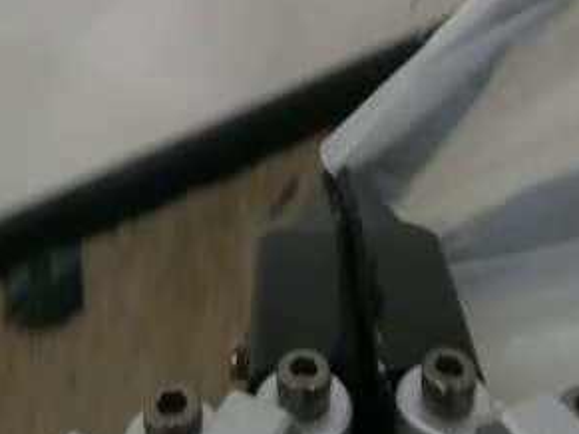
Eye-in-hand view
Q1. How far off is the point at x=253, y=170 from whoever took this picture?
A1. about 55.7 cm

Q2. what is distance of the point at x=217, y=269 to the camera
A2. about 52.3 cm

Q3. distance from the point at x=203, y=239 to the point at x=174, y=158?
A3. about 5.6 cm

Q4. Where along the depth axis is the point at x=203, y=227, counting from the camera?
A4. about 53.8 cm

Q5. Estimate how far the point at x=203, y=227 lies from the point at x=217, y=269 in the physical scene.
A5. about 3.2 cm

